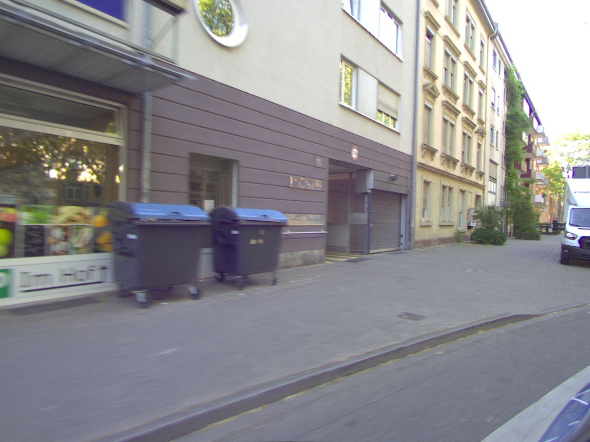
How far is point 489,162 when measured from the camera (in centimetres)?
2650

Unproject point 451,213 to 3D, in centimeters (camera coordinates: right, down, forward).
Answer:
(867, -39, 2042)

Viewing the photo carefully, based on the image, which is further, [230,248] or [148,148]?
[230,248]

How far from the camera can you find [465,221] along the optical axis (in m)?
22.5

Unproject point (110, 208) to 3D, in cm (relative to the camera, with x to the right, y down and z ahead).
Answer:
(-277, -18, 545)

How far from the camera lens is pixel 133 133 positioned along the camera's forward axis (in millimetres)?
5955

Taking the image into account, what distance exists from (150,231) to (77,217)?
1.34 metres

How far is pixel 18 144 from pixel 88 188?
5604 mm

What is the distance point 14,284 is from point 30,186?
2.51 meters

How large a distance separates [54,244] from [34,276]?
0.48m

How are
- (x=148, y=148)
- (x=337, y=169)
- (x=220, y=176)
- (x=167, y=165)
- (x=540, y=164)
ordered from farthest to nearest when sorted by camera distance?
(x=540, y=164) → (x=337, y=169) → (x=220, y=176) → (x=167, y=165) → (x=148, y=148)

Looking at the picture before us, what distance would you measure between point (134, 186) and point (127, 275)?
1.52 metres

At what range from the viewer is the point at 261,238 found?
683cm

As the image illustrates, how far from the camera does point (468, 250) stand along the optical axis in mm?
15515

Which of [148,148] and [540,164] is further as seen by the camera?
[540,164]

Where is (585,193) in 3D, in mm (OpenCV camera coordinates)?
(10649, -987, 13548)

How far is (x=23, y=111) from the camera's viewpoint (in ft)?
19.6

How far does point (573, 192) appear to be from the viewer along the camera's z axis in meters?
13.9

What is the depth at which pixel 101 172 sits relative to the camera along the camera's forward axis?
635 centimetres

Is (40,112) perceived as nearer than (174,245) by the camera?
No

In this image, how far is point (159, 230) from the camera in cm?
518

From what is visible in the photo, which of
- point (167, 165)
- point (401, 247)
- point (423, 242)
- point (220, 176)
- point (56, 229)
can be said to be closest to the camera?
point (56, 229)

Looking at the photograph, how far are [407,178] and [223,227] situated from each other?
10.2 m
